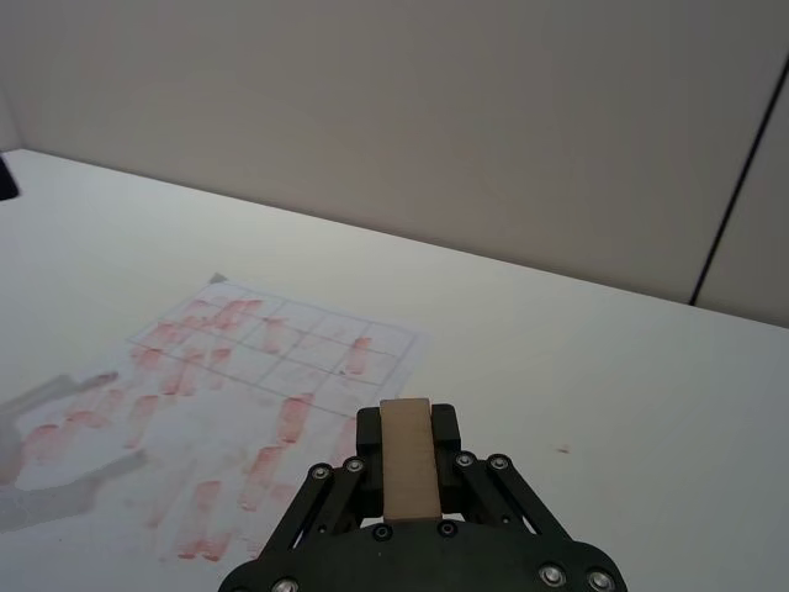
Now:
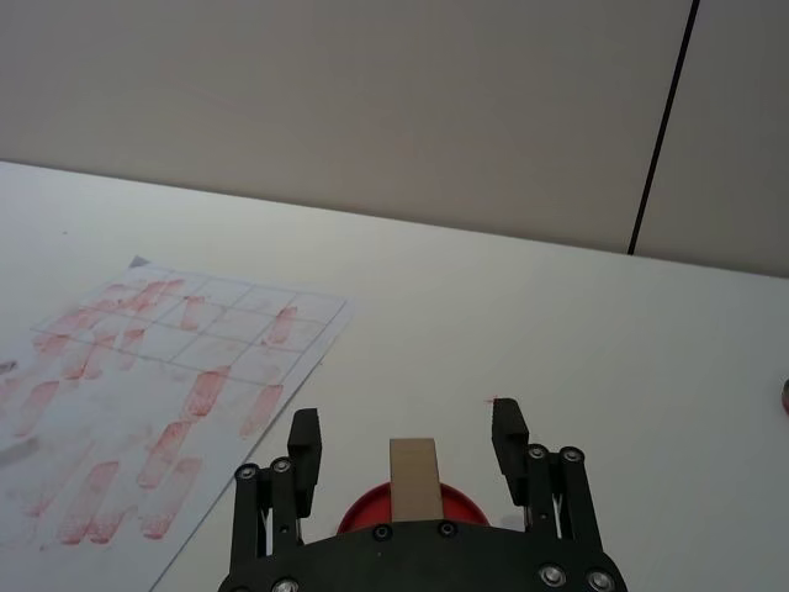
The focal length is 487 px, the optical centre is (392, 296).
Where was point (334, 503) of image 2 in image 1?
hidden
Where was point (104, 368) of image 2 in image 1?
[196, 386]
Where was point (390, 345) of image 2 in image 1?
[461, 384]
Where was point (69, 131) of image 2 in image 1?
[148, 140]
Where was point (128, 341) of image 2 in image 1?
[216, 360]
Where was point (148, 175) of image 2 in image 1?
[219, 187]
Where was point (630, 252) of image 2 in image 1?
[692, 303]
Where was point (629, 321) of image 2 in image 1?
[693, 377]
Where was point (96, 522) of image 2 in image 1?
[207, 539]
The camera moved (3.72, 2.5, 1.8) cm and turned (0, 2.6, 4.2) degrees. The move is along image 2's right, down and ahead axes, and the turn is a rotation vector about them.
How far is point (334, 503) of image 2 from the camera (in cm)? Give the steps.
In image 1: hidden, so can't triangulate
Estimated depth: about 21.7 cm
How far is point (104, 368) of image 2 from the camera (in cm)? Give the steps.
In image 1: (196, 386)
Lens distortion: small
Without the rotation = (196, 386) rotated by (0, -2.6, -4.2) degrees = (177, 403)
Shift in x = 177 - 104 = 73 px
Pixels from centre = 177 - 392 = -215 px
Depth = (focal length * move right - pixels from centre * move ahead) / shift = (487 * 3.72 - (-215) * 1.8) / 73 = (1811.64 - (-387)) / 73 = 2198.64 / 73 = 30.1 cm
